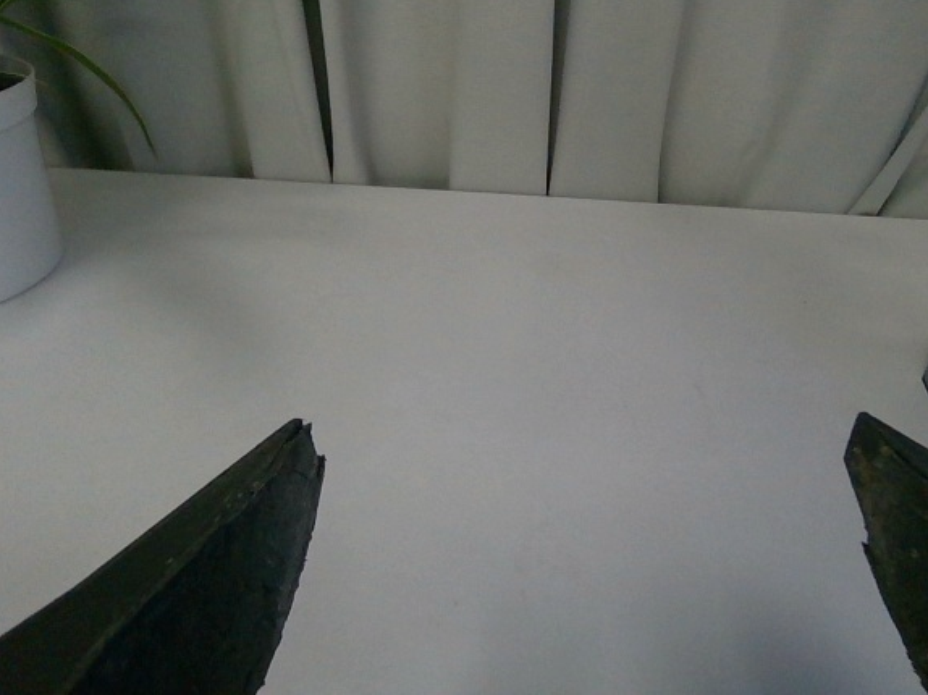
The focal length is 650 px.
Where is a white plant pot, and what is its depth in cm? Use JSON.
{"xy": [21, 186], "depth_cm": 41.1}
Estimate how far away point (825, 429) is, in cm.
38.9
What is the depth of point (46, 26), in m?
0.52
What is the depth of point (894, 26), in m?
0.49
